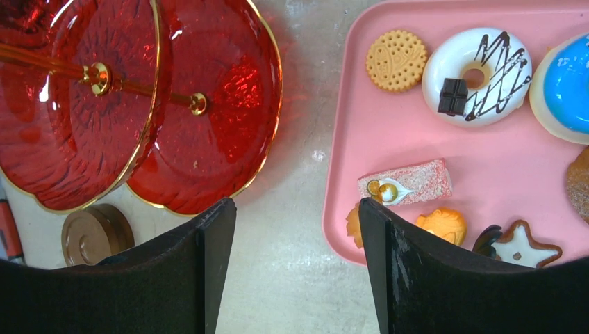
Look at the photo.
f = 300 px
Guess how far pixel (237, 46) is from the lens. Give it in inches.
11.4 inches.
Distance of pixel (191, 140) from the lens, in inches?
12.9 inches.
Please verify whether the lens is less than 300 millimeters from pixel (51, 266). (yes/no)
No.
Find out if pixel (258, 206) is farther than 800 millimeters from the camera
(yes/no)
No.
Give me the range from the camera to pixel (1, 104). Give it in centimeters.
23.0 centimeters.
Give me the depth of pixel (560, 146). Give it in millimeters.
206 millimeters.
